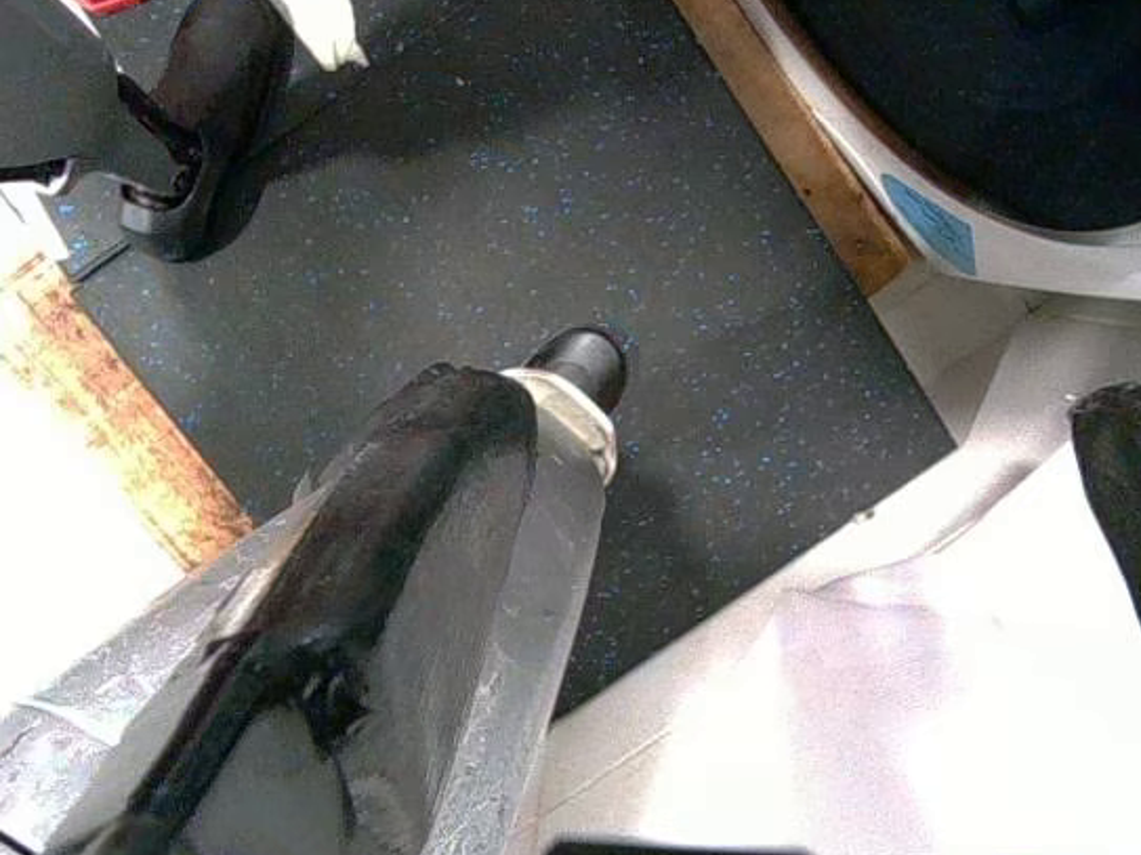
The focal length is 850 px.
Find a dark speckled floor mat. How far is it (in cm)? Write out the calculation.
Location: (505, 185)
Opposite edges: (194, 442), (723, 85)
Span in the image = √((723 − 194)² + (442 − 85)²) = 638 px
Physical span ≈ 47.7 cm
Distance from the camera = focal length × physical span / span in the image = 850 × 47.7 / 638 = 63.6 cm
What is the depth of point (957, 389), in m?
0.778
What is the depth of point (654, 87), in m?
0.613
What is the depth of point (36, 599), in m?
0.703
